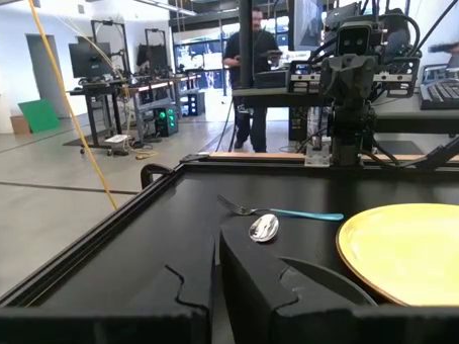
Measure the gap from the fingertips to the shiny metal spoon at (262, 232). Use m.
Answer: roughly 0.376 m
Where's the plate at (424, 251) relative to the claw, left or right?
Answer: Right, that's it.
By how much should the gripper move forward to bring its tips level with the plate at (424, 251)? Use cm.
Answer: Estimated 24.4 cm.
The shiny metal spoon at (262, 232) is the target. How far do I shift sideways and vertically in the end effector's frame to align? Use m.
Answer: You'd move 0.096 m right and 0.168 m down.
